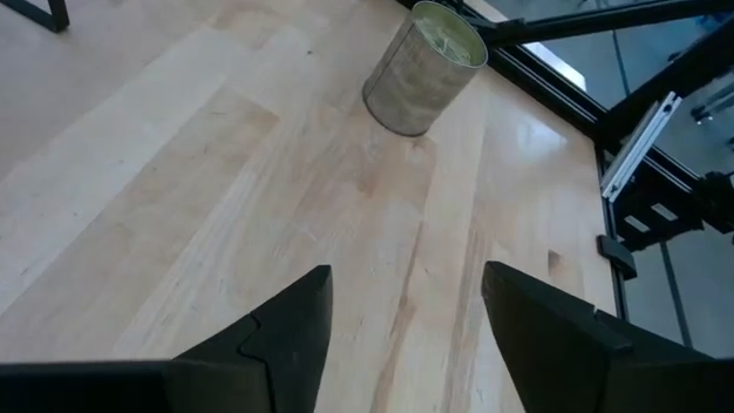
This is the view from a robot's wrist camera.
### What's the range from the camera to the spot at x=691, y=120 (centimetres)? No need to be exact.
358

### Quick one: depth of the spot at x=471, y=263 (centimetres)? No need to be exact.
32

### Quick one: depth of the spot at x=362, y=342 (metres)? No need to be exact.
0.24

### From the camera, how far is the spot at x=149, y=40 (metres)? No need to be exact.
0.28

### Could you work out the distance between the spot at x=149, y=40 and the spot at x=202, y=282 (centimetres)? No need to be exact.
19

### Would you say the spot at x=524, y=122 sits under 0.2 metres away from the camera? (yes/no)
No.

